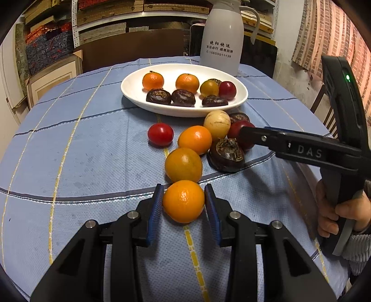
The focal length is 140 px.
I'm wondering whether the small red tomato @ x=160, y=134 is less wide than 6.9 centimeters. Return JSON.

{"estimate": true}

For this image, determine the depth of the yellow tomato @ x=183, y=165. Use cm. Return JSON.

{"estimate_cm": 12.7}

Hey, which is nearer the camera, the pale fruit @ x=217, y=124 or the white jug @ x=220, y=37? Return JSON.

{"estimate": "pale fruit"}

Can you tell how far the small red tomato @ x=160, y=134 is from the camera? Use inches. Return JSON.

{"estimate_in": 6.6}

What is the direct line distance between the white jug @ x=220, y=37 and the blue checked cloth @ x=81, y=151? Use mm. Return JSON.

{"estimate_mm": 450}

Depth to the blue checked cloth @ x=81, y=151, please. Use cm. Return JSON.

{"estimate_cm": 17.0}

